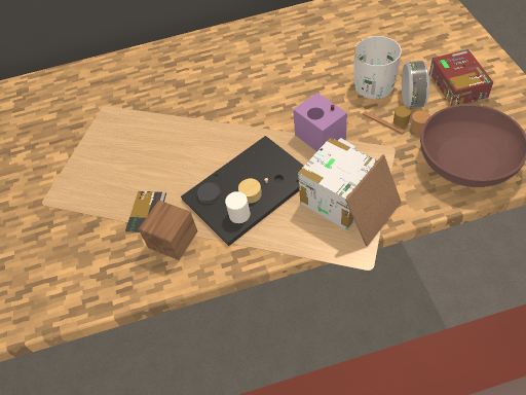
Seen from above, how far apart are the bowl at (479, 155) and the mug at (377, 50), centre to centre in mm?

245

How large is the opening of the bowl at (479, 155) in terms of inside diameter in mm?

163

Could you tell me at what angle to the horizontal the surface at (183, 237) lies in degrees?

90

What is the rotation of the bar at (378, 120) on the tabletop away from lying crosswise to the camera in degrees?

42

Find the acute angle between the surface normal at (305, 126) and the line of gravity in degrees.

89

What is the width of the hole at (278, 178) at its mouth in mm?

17

